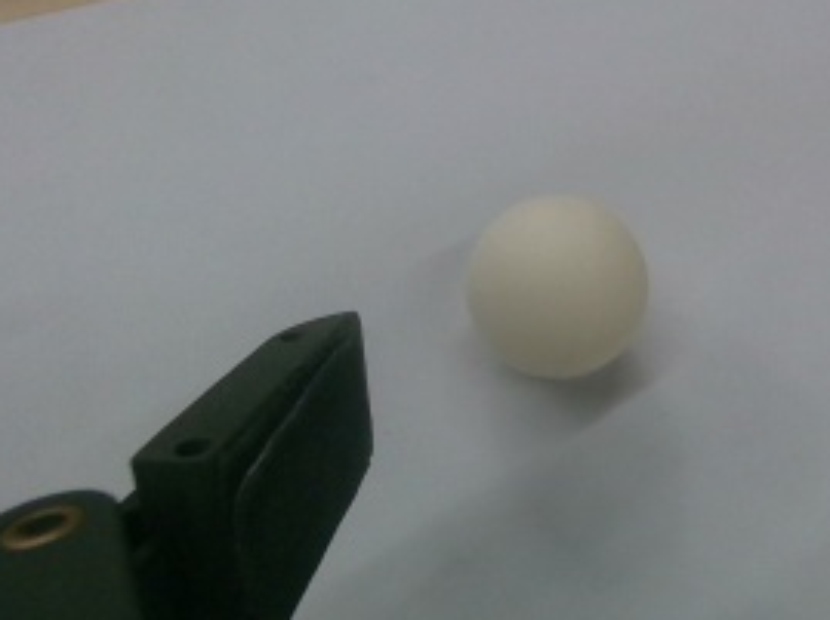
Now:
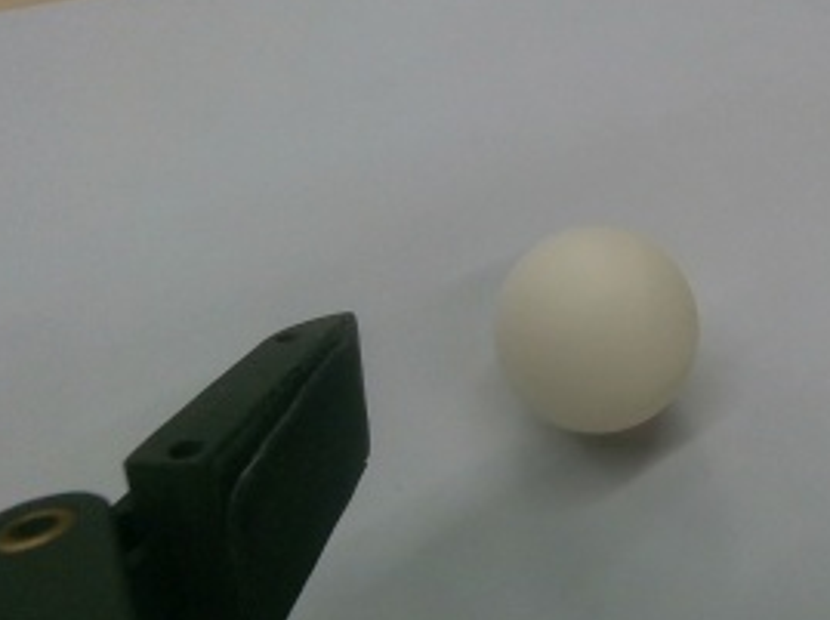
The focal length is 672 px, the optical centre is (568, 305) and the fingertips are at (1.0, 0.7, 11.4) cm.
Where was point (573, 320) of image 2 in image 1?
[533, 276]
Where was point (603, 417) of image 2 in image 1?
[560, 362]
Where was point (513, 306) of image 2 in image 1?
[481, 269]
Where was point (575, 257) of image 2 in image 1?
[536, 221]
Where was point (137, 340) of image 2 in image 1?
[146, 317]
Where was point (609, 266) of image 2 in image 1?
[566, 227]
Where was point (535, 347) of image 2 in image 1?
[500, 302]
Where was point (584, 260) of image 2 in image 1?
[544, 223]
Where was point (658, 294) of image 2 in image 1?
[610, 251]
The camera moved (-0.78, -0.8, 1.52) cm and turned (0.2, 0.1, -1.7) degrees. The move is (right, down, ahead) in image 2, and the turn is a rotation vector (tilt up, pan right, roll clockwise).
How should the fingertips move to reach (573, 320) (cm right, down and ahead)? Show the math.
Same point in image 1: (533, 276)
Lens distortion: small
With the camera's turn undone = (533, 276) rotated by (-0.2, -0.1, 1.7) degrees = (533, 277)
Parallax in y = 277 − 320 = -43 px
Pixels from centre = 277 − 305 = -28 px
Depth = (focal length × move down − pixels from centre × move ahead) ÷ parallax = (672 × (-0.8) − (-28) × 1.52) ÷ (-43) = (-537.6 − (-42.56)) ÷ (-43) = -495.04 ÷ (-43) = 11.5 cm
Right of the camera = (x − centre x) × depth ÷ focal length = (573 − 568) × 11.5 ÷ 672 = 0.1 cm
Down from the camera = (y − centre y) × depth ÷ focal length = (320 − 305) × 11.5 ÷ 672 = 0.3 cm
From the fingertips = (right, down, depth) − fingertips = (0.1, 0.3, 11.5) − (1.0, 0.7, 11.4) = (-0.9, -0.4, 0.1) cm
Is that point where the fingertips would close? yes
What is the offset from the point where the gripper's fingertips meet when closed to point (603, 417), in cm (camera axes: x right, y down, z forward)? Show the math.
Same point in image 1: (560, 362)
Lens distortion: small
With the camera's turn undone = (560, 362) rotated by (-0.2, -0.1, 1.7) degrees = (557, 364)
Parallax in y = 364 − 417 = -53 px
Pixels from centre = 364 − 305 = 59 px
Depth = (focal length × move down − pixels from centre × move ahead) ÷ parallax = (672 × (-0.8) − 59 × 1.52) ÷ (-53) = (-537.6 − 89.68) ÷ (-53) = -627.28 ÷ (-53) = 11.8 cm
Right of the camera = (x − centre x) × depth ÷ focal length = (603 − 568) × 11.8 ÷ 672 = 0.6 cm
Down from the camera = (y − centre y) × depth ÷ focal length = (417 − 305) × 11.8 ÷ 672 = 2.0 cm
From the fingertips = (right, down, depth) − fingertips = (0.6, 2.0, 11.8) − (1.0, 0.7, 11.4) = (-0.4, 1.3, 0.4) cm
Is that point where the fingertips would close? maybe
